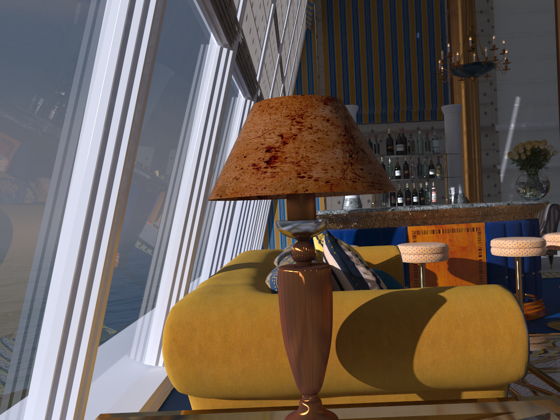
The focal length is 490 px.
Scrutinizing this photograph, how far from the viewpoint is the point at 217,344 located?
4.23ft

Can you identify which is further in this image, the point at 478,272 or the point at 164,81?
the point at 164,81

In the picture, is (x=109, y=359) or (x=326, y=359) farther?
(x=109, y=359)

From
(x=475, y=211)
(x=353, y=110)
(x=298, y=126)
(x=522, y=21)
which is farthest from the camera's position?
(x=522, y=21)

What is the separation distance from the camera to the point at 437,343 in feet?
4.18

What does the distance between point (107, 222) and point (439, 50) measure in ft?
33.7

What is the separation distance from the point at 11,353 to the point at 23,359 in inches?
20.2

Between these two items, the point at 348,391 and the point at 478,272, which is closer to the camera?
the point at 348,391

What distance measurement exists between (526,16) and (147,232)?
1523 centimetres

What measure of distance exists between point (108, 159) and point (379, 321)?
1.06m

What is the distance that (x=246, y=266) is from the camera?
2018mm

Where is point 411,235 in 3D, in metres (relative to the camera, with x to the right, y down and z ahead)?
(1.02, 0.17, 4.07)

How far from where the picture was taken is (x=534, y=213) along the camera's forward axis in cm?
439

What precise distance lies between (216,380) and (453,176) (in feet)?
15.8

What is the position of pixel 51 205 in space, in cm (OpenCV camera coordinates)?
(-907, -37, 1838)

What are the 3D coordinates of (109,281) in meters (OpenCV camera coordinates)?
(-0.65, 0.24, 1.74)

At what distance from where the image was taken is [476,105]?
890 centimetres

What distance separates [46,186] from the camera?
1838 cm

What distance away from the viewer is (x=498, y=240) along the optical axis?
3.70 metres

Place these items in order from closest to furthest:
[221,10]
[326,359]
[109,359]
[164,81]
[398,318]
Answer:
[326,359] → [398,318] → [109,359] → [221,10] → [164,81]

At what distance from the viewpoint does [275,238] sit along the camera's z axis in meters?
10.7

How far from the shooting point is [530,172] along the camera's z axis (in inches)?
174

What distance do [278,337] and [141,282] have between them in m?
19.7
